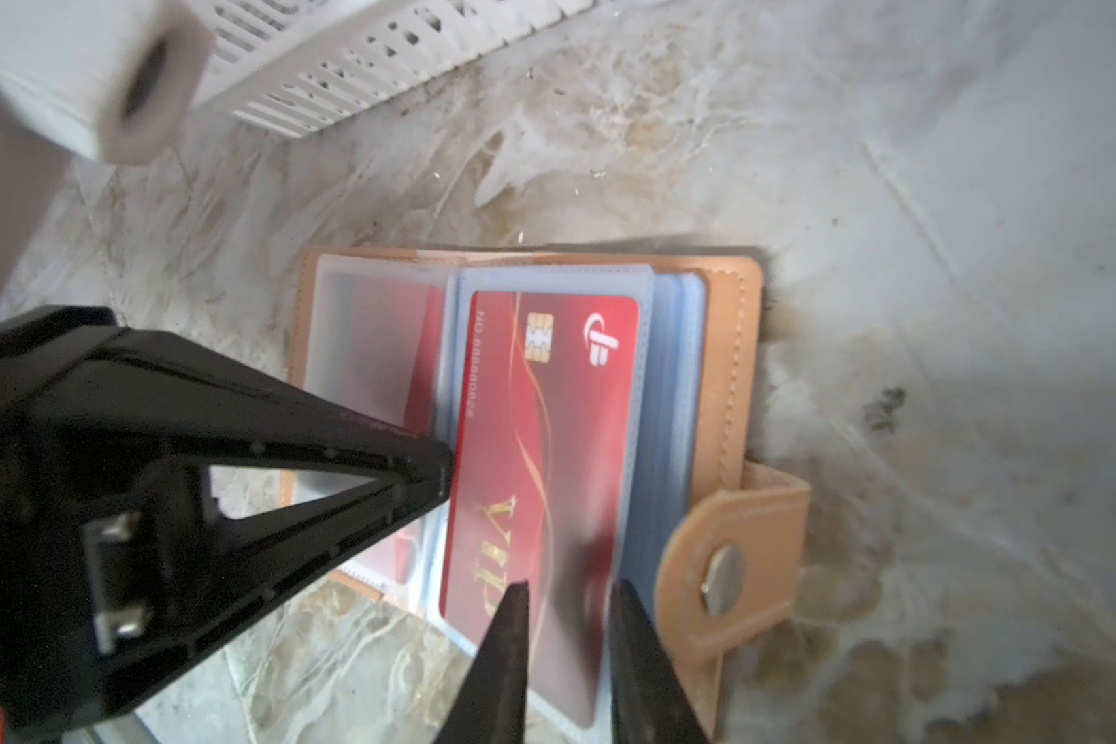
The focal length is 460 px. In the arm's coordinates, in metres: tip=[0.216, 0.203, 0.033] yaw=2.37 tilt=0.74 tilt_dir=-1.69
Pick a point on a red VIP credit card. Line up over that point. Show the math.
Red VIP credit card: pixel (548, 421)
Spot straight below the gripper: (586, 596)
Offset right in the image ≈ -0.011 m
Offset up in the image ≈ 0.036 m
Image right, in the arm's axes = (cos(yaw), sin(yaw)) = (cos(2.37), sin(2.37)) = (-0.717, 0.697)
Image up, in the arm's axes = (-sin(yaw), cos(yaw)) = (-0.697, -0.717)
Move = offset right × image right + offset up × image up = -0.011 × (-0.717, 0.697) + 0.036 × (-0.697, -0.717) = (-0.017, -0.033) m
New position = tip + move = (0.216, 0.203) + (-0.017, -0.033) = (0.199, 0.170) m
Distance to move = √((-0.017)² + (-0.033)²) = 0.037 m
Lined up before the move (within 0.02 m)? 0.037 ≥ 0.02, so no
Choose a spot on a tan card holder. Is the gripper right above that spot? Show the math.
Tan card holder: pixel (731, 365)
Spot straight below the gripper: (586, 596)
Offset right in the image ≈ 0.030 m
Offset up in the image ≈ 0.047 m
Image right, in the arm's axes = (cos(yaw), sin(yaw)) = (cos(2.37), sin(2.37)) = (-0.717, 0.697)
Image up, in the arm's axes = (-sin(yaw), cos(yaw)) = (-0.697, -0.717)
Move = offset right × image right + offset up × image up = 0.030 × (-0.717, 0.697) + 0.047 × (-0.697, -0.717) = (-0.054, -0.013) m
New position = tip + move = (0.216, 0.203) + (-0.054, -0.013) = (0.162, 0.190) m
Distance to move = √((-0.054)² + (-0.013)²) = 0.056 m
Lined up (within 0.02 m)? 0.056 ≥ 0.02, so no
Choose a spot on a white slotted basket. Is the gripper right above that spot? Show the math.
White slotted basket: pixel (420, 32)
Spot straight below the gripper: (586, 596)
Offset right in the image ≈ -0.043 m
Offset up in the image ≈ 0.130 m
Image right, in the arm's axes = (cos(yaw), sin(yaw)) = (cos(2.37), sin(2.37)) = (-0.717, 0.697)
Image up, in the arm's axes = (-sin(yaw), cos(yaw)) = (-0.697, -0.717)
Move = offset right × image right + offset up × image up = -0.043 × (-0.717, 0.697) + 0.130 × (-0.697, -0.717) = (-0.060, -0.123) m
New position = tip + move = (0.216, 0.203) + (-0.060, -0.123) = (0.156, 0.080) m
Distance to move = √((-0.060)² + (-0.123)²) = 0.137 m
Lined up (within 0.02 m)? 0.137 ≥ 0.02, so no
